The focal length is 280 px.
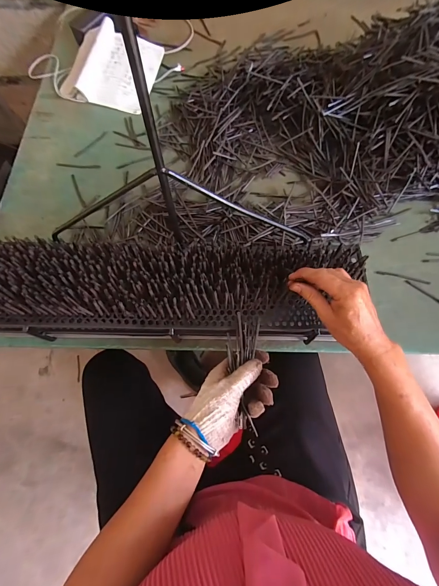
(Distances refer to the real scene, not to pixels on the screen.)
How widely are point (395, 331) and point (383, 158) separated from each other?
348mm

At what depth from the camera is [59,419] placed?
38.66 inches

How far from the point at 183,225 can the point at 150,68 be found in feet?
1.570

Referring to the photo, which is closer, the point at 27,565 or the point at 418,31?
the point at 418,31

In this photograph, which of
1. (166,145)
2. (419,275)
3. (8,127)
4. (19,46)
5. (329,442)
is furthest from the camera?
(8,127)

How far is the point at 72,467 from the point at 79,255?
905 millimetres

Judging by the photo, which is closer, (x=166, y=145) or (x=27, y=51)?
(x=166, y=145)

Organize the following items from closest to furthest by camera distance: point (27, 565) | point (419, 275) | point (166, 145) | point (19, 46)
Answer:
point (419, 275) → point (166, 145) → point (27, 565) → point (19, 46)

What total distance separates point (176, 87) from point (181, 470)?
2.727 feet

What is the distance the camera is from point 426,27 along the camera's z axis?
537mm

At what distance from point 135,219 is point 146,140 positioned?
0.762 feet

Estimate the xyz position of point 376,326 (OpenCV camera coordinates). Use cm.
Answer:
(18.3, 3.9, 32.6)

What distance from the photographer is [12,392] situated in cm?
109.1

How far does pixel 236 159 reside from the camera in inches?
24.46

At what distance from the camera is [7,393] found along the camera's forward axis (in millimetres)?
1085

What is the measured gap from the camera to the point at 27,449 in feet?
3.324

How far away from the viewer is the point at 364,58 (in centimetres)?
59.0

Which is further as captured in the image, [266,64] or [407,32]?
[266,64]

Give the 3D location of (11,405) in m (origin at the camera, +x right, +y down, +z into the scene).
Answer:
(-0.806, 0.437, 1.083)

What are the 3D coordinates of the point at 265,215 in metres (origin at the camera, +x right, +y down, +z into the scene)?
(0.092, -0.154, 0.557)

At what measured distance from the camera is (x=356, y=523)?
41.7 centimetres

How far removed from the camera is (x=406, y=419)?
308mm

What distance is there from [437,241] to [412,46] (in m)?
0.386
